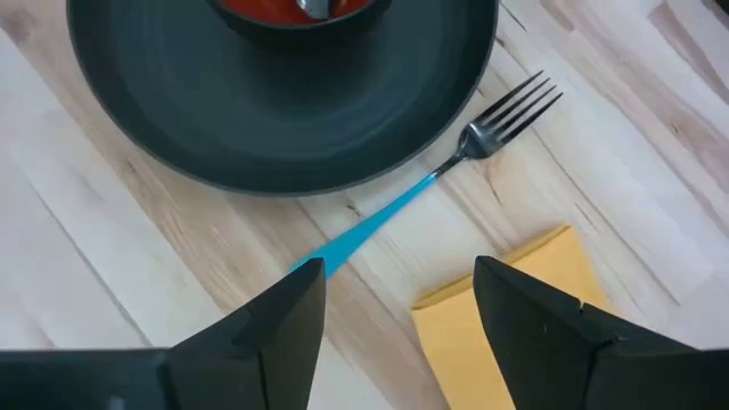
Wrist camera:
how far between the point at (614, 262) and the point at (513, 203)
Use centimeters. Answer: 7.6 centimeters.
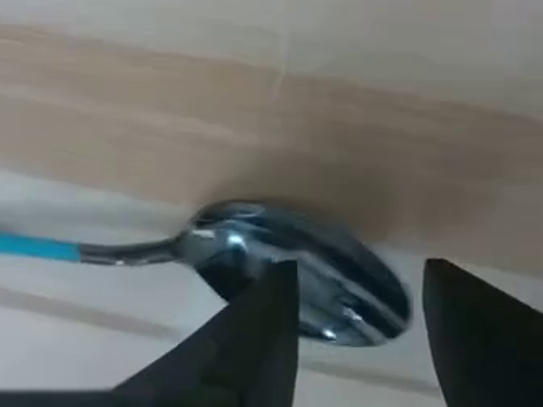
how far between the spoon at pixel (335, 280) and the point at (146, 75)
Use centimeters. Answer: 5.7 centimeters.
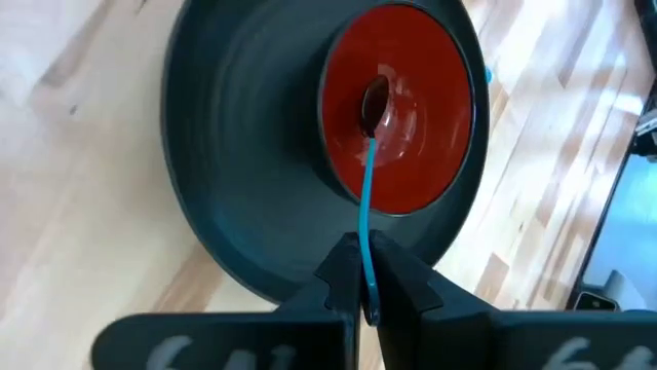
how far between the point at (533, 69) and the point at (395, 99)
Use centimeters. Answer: 25.7 centimeters.
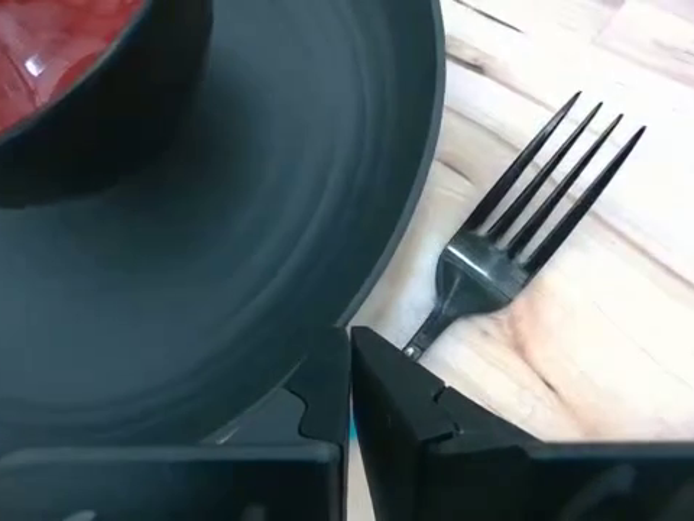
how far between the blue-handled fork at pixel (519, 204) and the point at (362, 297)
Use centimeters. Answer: 5.9 centimeters.
